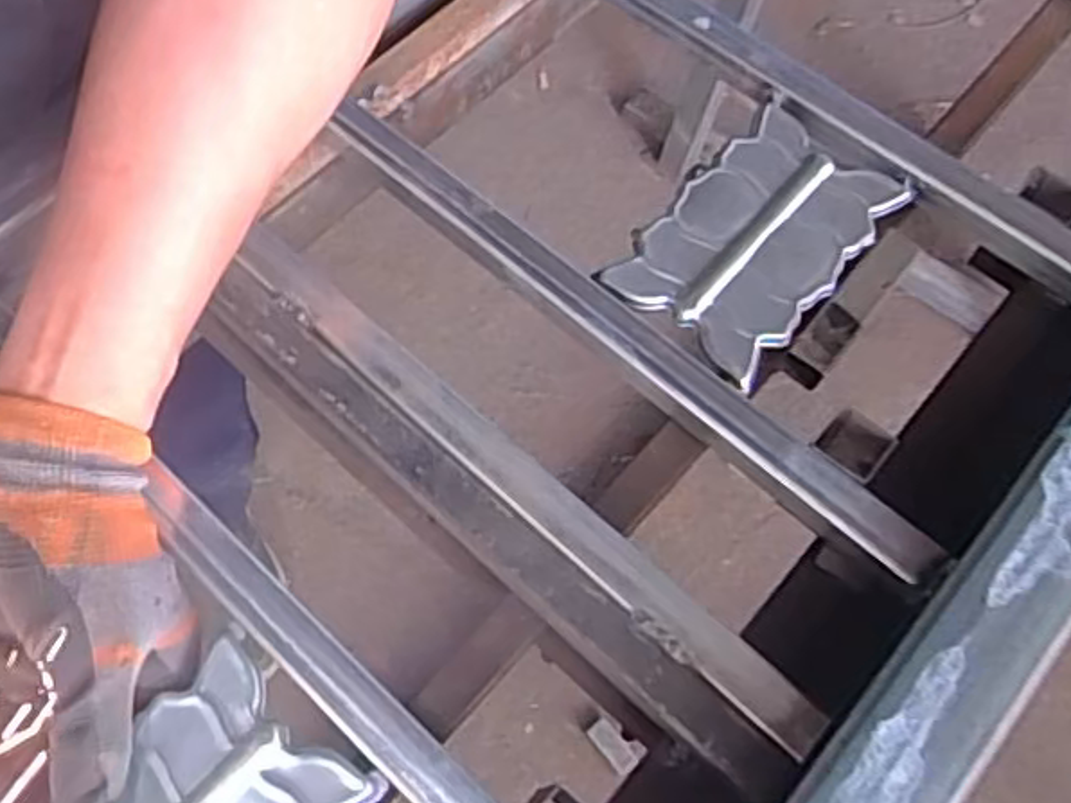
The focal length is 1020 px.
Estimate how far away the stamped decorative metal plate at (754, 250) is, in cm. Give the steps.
Edge pixels: (888, 174), (720, 376)
True size ≈ 11.7 cm
Size in pixels = sqrt((888 - 720)^2 + (376 - 174)^2) = 263 px
Distance = focal length * true size / size in pixels = 1020 * 11.7 / 263 = 45.4 cm
